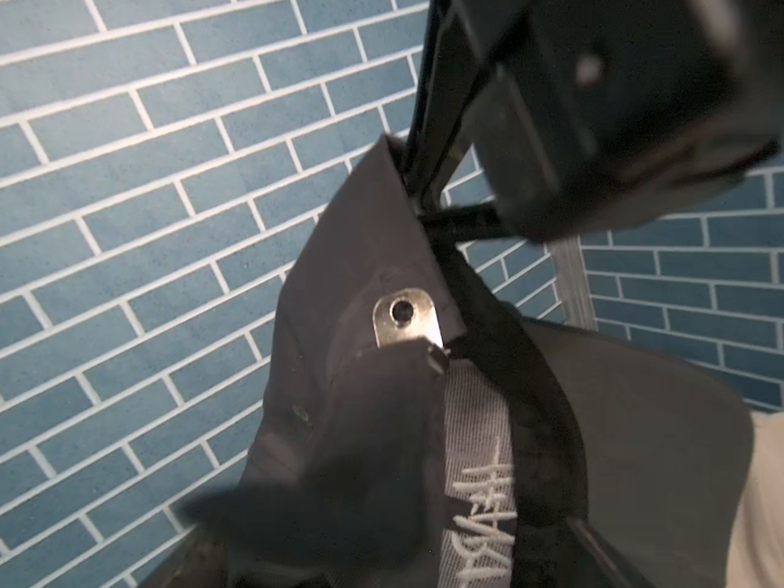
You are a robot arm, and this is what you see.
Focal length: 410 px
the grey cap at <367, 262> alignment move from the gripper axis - 0.6 cm left, then 4.5 cm up
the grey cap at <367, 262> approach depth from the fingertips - 4.3 cm
